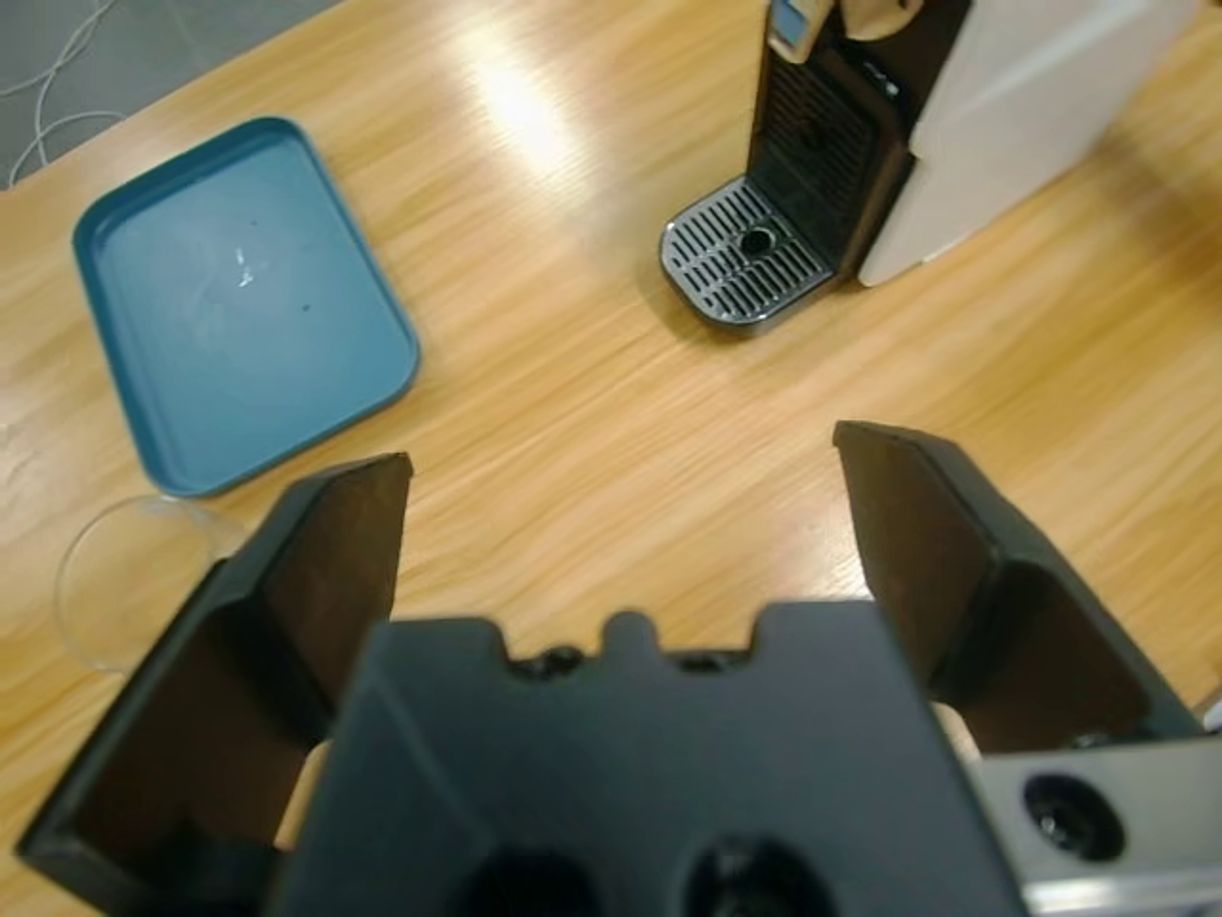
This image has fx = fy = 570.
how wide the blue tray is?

0.168 m

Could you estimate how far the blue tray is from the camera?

0.345 m

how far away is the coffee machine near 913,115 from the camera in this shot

0.215 m

